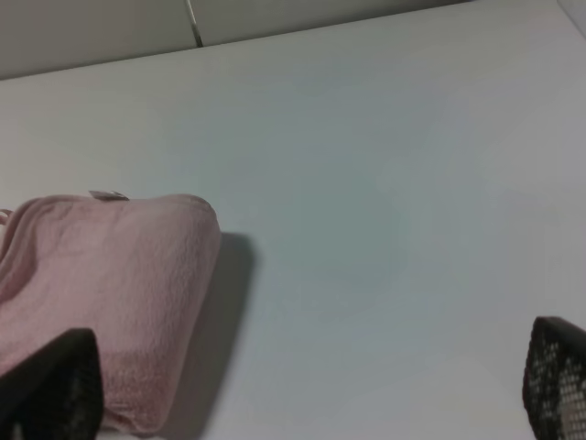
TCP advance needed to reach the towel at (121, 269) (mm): 244
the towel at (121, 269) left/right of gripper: left
